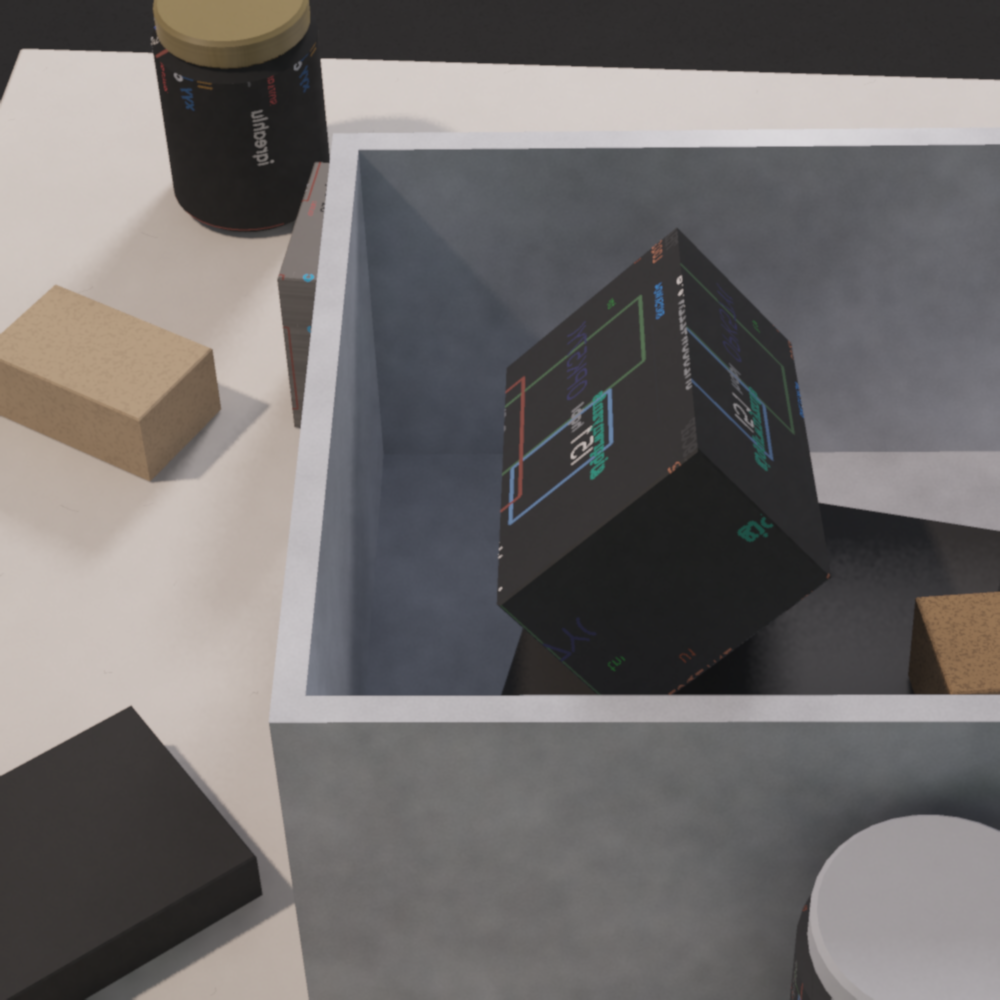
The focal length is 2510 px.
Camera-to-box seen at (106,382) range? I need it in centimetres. I'd say 108.6 cm.
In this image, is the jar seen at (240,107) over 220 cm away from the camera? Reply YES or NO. NO.
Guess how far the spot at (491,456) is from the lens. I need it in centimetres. The spot at (491,456) sits about 109.8 cm away.
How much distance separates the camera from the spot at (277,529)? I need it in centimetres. That's 107.4 cm.
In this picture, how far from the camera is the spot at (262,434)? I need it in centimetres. It's 111.6 cm away.
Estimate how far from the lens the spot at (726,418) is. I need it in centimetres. Its depth is about 82.8 cm.
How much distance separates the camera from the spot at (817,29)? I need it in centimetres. Approximately 262.1 cm.
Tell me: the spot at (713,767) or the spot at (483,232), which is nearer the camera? The closer one is the spot at (713,767).
